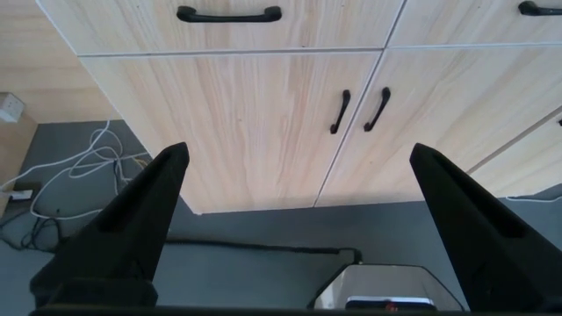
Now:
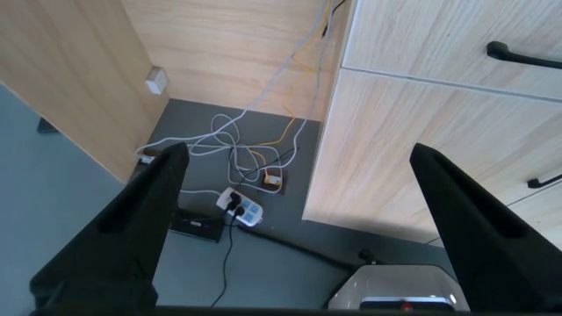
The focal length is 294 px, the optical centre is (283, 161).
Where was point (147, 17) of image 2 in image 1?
out of view
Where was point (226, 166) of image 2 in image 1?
[113, 181]
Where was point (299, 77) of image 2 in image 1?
hidden
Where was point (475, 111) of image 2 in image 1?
[228, 73]
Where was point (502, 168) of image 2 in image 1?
[301, 121]
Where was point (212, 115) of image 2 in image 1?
[89, 132]
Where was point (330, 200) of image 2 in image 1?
[198, 189]
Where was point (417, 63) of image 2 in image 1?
[138, 39]
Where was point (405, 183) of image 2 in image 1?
[241, 155]
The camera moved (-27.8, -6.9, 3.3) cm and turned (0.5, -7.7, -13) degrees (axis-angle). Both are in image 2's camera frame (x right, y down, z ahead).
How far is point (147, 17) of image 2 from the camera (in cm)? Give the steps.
In image 1: out of view, so can't triangulate
Estimated depth ~ 94.5 cm
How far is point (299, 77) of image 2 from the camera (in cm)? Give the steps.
In image 1: hidden, so can't triangulate
Estimated depth ~ 103.8 cm
